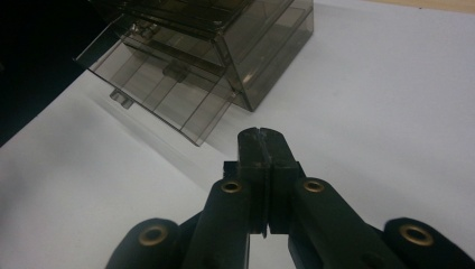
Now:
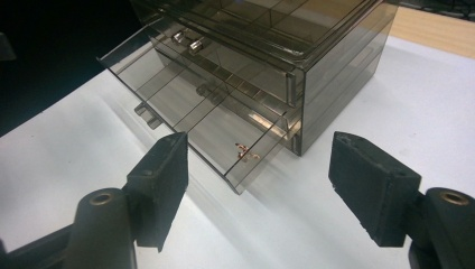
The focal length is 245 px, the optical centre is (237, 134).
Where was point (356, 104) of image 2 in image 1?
[299, 61]
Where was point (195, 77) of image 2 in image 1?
[160, 61]
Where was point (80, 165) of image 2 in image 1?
[76, 152]
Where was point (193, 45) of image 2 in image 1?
[144, 32]
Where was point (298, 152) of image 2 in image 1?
[249, 108]
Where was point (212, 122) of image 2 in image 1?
[181, 98]
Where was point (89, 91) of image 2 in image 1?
[74, 91]
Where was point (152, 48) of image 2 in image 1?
[121, 43]
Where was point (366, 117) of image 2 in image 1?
[307, 70]
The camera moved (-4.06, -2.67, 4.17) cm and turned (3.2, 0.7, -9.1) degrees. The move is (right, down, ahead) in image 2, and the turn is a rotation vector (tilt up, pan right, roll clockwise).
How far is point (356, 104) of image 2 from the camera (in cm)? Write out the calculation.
Same point in image 1: (299, 61)
Lens distortion: small
Corrected for the turn = (299, 61) rotated by (-3.2, -0.7, 9.1) degrees = (305, 86)
Disparity in x = 305 − 356 = -51 px
Pixels from centre = 305 − 237 = 68 px
Depth = (focal length × move right − pixels from centre × move ahead) ÷ disparity = (245 × (-4.06) − 68 × 4.17) ÷ (-51) = (-994.7 − 283.56) ÷ (-51) = -1278.26 ÷ (-51) = 25.1 cm
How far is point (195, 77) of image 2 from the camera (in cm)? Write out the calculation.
Same point in image 1: (160, 61)
Lens distortion: small
Corrected for the turn = (160, 61) rotated by (-3.2, -0.7, 9.1) degrees = (169, 64)
Disparity in x = 169 − 195 = -26 px
Pixels from centre = 169 − 237 = -68 px
Depth = (focal length × move right − pixels from centre × move ahead) ÷ disparity = (245 × (-4.06) − (-68) × 4.17) ÷ (-26) = (-994.7 − (-283.56)) ÷ (-26) = -711.14 ÷ (-26) = 27.4 cm
